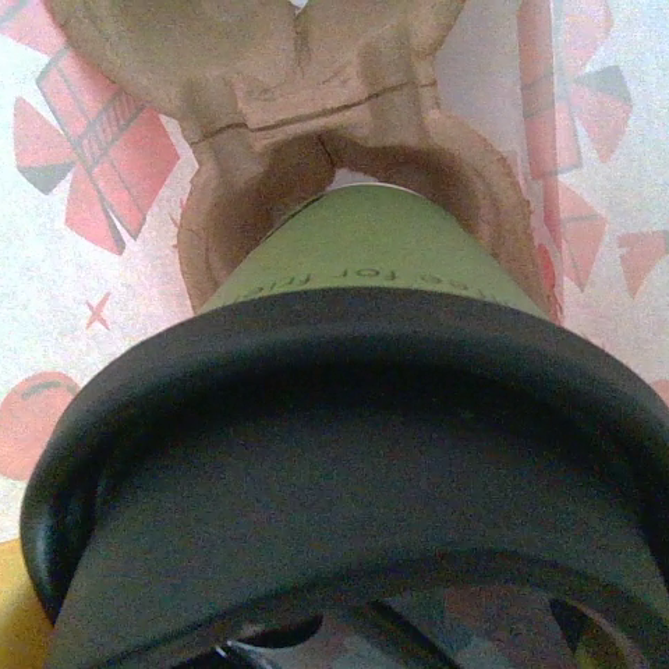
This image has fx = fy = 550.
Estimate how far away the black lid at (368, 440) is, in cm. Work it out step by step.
Real span ≈ 2.9 cm
Edge pixels: (368, 289), (369, 599)
Span in the image = √((369 − 368)² + (599 − 289)²) = 310 px
Depth = focal length × real span / span in the image = 550 × 2.9 / 310 = 5.1 cm
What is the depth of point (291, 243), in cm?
9.9
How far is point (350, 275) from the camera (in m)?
0.072
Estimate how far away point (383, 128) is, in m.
0.142
